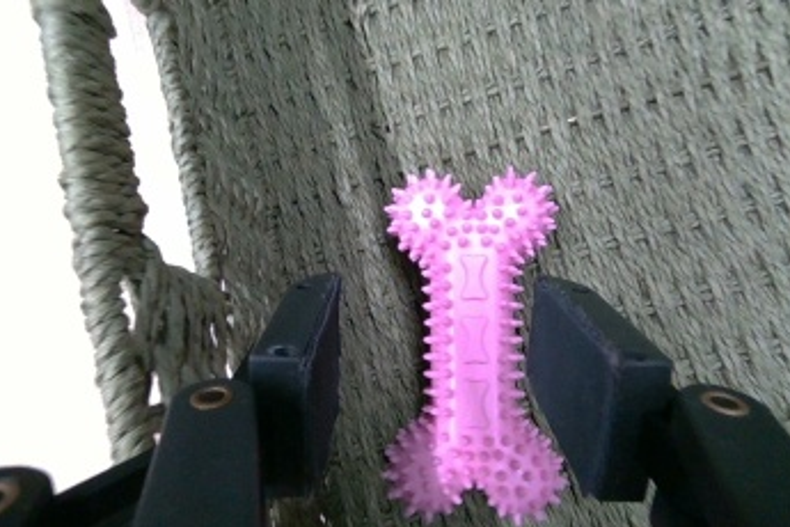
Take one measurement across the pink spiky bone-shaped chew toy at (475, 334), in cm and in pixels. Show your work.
Real size ≈ 9.2 cm
Edges: (475, 202), (475, 486)
Apparent size = 486 − 202 = 284 px
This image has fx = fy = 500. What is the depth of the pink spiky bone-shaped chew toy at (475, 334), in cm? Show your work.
Depth = focal length × real size / apparent size = 500 × 9.2 / 284 = 16.2 cm
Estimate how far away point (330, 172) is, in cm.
20.6
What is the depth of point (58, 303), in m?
0.219
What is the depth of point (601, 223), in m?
0.190
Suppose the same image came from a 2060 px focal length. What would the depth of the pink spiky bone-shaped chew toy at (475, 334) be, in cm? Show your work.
Depth = focal length × real size / apparent size = 2060 × 9.2 / 284 = 66.7 cm
